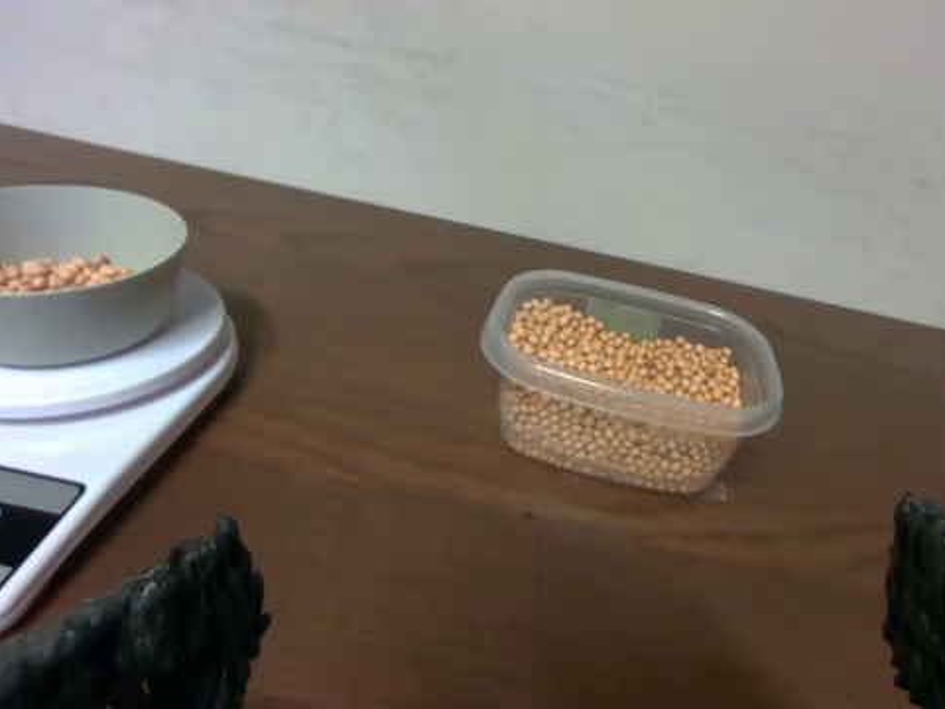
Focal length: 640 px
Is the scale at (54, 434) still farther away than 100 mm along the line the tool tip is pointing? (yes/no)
yes

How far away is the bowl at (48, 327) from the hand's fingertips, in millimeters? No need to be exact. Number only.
285

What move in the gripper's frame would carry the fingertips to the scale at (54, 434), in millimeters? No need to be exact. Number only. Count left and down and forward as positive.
[225, 79, 167]

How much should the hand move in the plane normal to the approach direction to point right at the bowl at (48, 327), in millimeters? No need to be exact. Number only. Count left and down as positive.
[220, 33]

